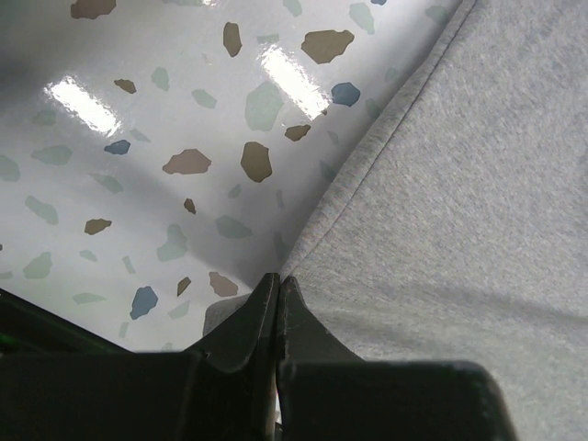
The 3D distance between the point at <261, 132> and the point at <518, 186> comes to 0.160 m.
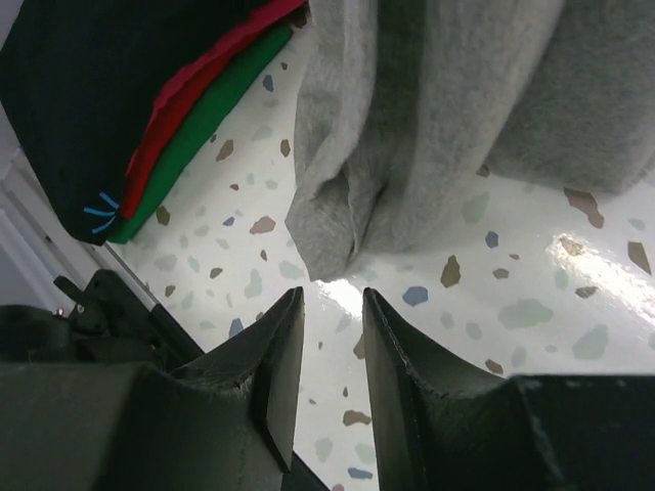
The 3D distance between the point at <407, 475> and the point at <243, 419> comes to 0.032 m.
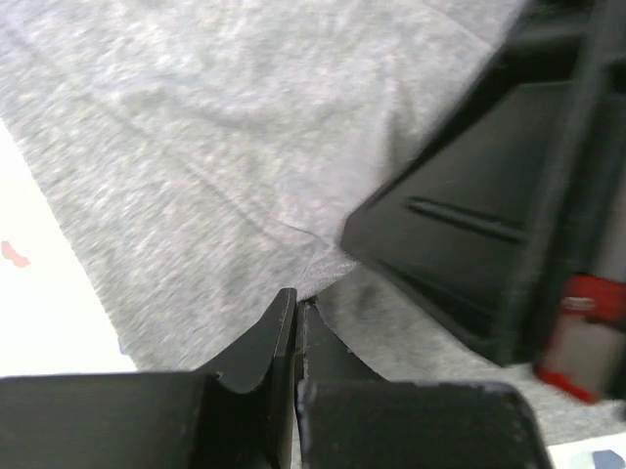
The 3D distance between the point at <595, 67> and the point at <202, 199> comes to 0.155 m.
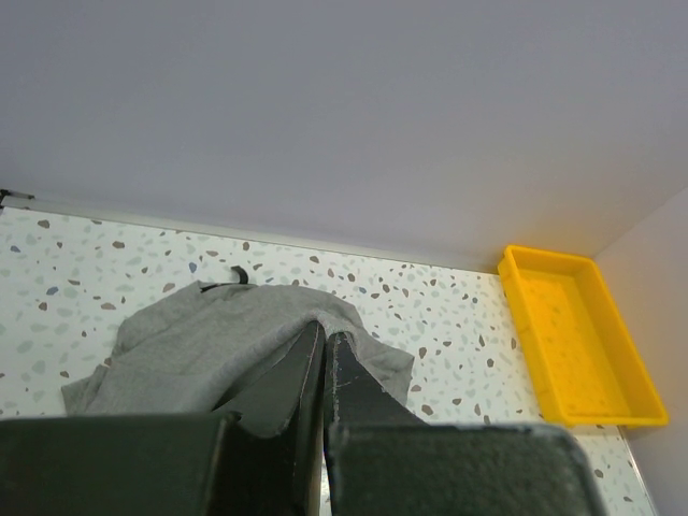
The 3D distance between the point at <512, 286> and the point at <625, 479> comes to 0.393 m.
